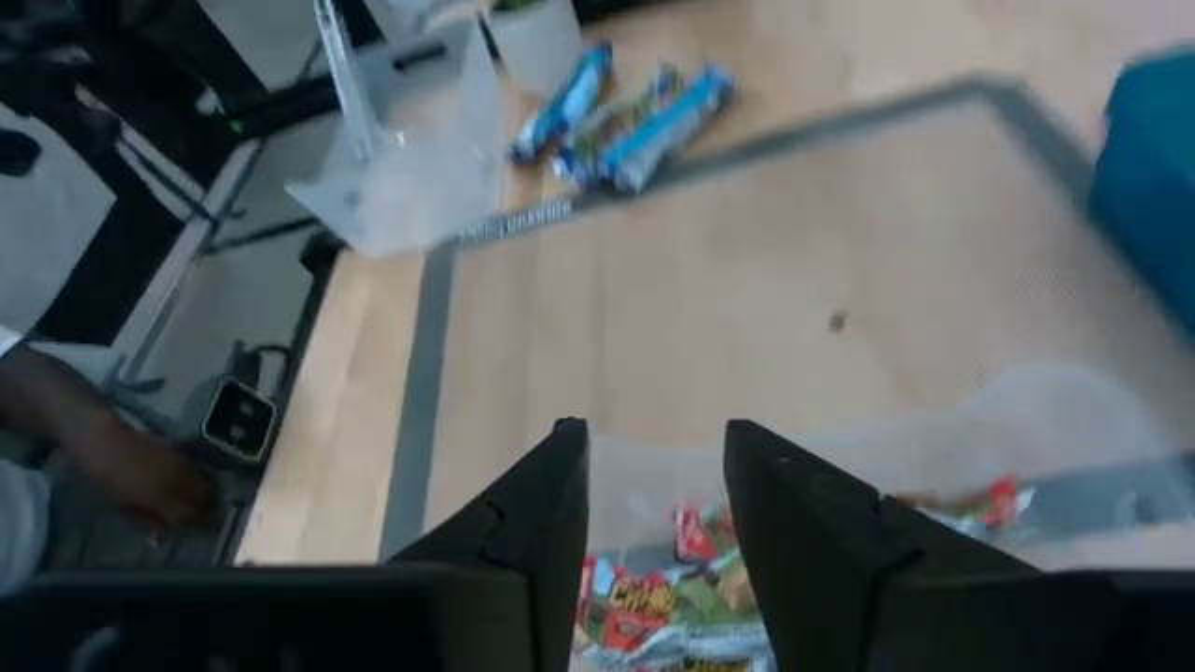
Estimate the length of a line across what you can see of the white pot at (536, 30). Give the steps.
Physical size ≈ 7.1 cm
Opposite edges: (503, 58), (581, 39)
Apparent size = √((581 − 503)² + (58 − 39)²) = 80 px
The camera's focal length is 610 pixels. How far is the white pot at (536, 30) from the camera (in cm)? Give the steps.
Distance = focal length × physical size ÷ apparent size = 610 × 7.1 ÷ 80 = 54.1 cm
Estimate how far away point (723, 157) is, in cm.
43.5
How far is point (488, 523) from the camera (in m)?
0.067
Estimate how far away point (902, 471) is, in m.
0.277
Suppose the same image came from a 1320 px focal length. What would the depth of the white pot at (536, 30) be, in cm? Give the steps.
Distance = focal length × physical size ÷ apparent size = 1320 × 7.1 ÷ 80 = 117.2 cm
